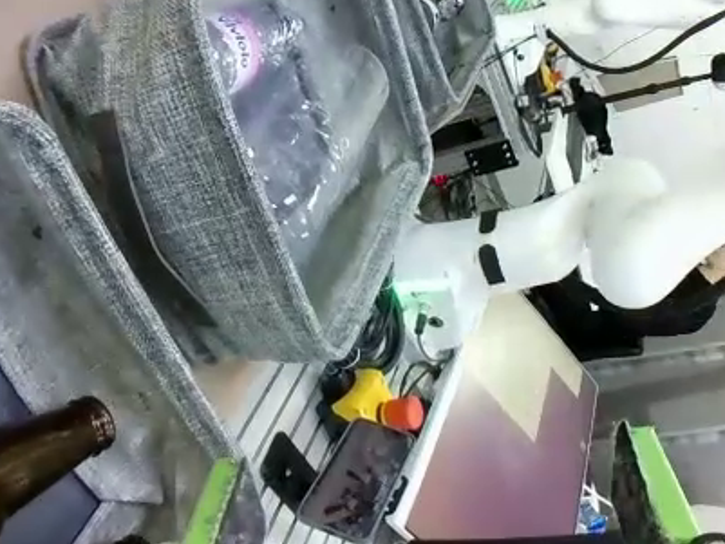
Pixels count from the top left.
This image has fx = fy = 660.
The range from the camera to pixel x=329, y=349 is 347mm.
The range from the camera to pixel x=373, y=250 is 454mm.
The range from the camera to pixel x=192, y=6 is 258mm.
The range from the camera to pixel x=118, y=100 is 282mm.
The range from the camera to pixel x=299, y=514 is 576mm.
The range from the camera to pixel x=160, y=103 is 277mm.
